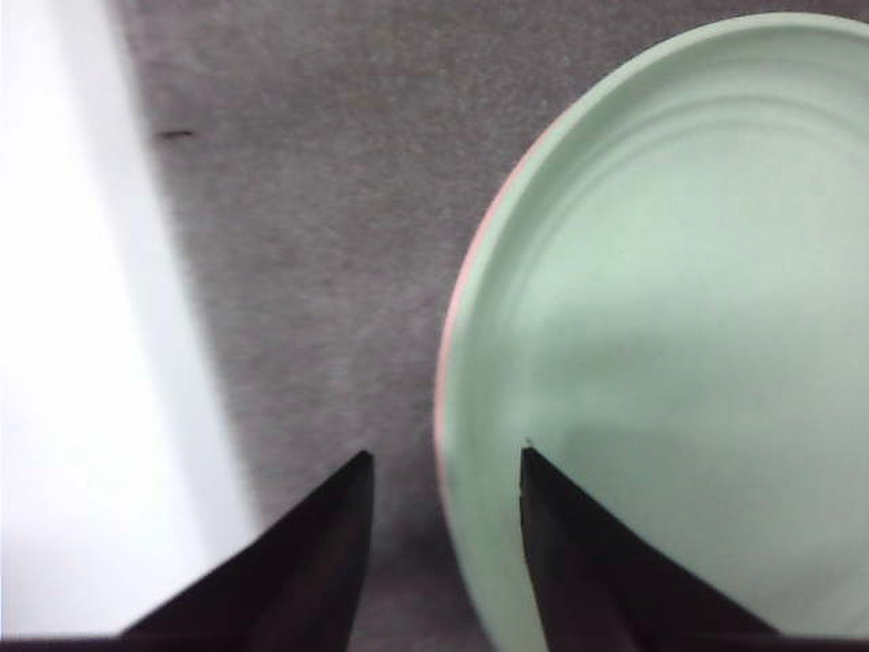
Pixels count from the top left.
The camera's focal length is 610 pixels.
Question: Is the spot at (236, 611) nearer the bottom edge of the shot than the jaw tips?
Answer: Yes

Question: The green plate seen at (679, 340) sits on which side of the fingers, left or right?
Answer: Right

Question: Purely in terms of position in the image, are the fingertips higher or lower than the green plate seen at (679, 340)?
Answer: Lower

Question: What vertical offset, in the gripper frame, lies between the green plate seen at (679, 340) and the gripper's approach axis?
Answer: Up 0.4 cm

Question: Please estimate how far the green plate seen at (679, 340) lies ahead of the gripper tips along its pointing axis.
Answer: About 5.8 cm

